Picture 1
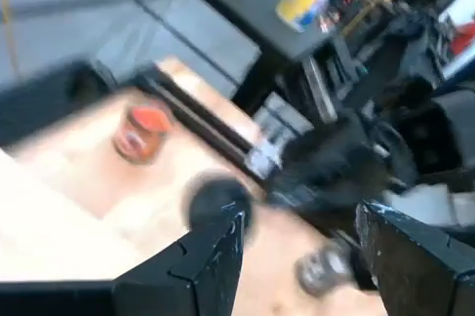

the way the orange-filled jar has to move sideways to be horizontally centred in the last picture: right.
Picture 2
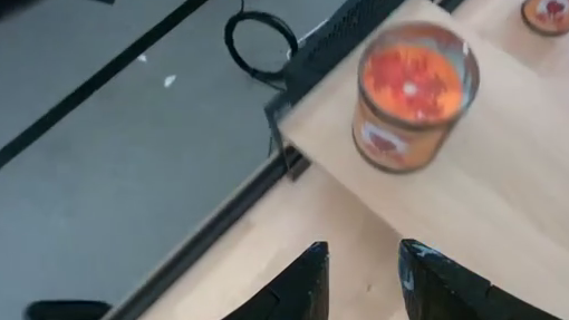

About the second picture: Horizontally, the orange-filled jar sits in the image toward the right.
